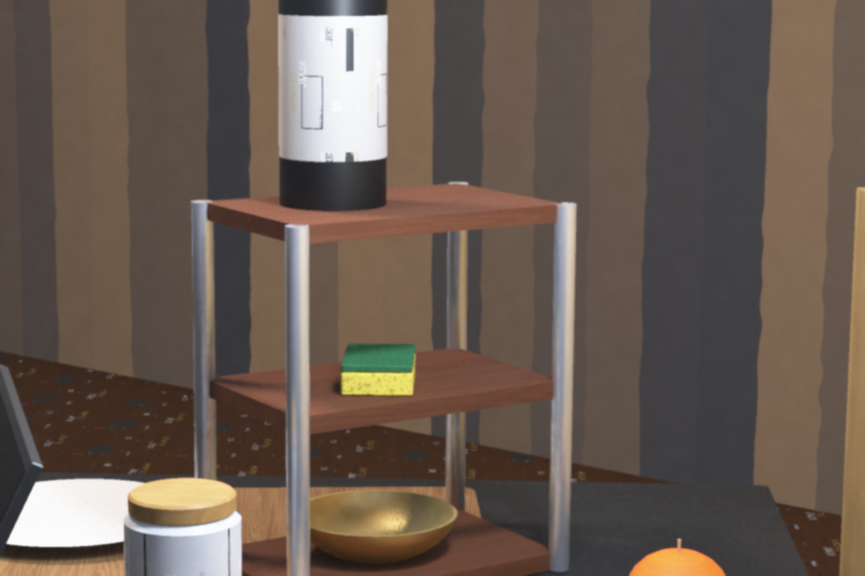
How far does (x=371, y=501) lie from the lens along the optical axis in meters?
1.774

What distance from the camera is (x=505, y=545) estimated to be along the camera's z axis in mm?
1739

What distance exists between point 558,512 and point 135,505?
1.379 ft

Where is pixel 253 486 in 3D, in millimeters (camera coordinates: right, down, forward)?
(-176, 195, 1978)

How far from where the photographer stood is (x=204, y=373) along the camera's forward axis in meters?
1.684

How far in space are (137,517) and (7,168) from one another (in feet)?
13.937

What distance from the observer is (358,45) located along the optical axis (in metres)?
1.598

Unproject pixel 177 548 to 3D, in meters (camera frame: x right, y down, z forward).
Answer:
(-0.180, 0.184, 1.421)

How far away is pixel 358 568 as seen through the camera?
5.492ft

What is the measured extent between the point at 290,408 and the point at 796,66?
2692 millimetres

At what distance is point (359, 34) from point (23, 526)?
0.567m

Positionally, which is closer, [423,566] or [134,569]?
[134,569]

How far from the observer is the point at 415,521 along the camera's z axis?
1.755 m

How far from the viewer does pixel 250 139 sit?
16.334 ft

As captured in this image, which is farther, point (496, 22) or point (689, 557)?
point (496, 22)

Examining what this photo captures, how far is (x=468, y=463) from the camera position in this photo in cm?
450.8
